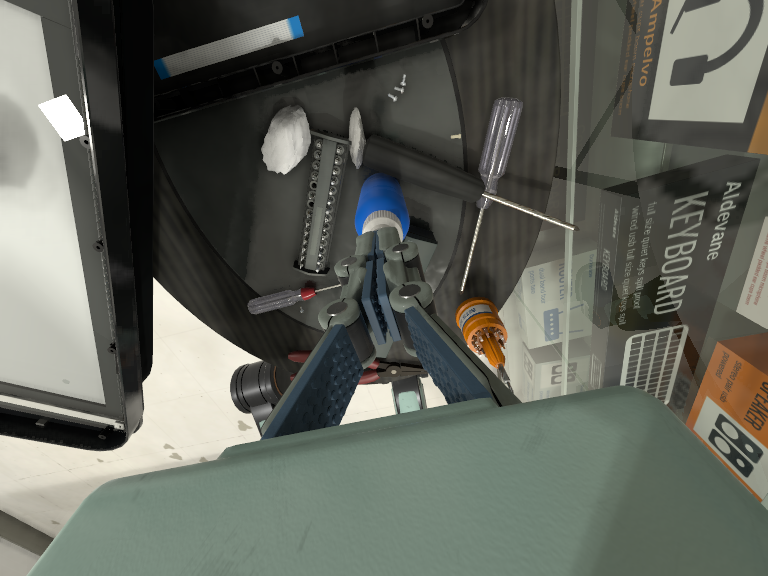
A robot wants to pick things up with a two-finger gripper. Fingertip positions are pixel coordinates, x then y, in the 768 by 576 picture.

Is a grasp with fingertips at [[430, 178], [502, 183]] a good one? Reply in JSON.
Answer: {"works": false, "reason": "finger_hits_object"}

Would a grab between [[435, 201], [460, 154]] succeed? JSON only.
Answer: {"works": true}

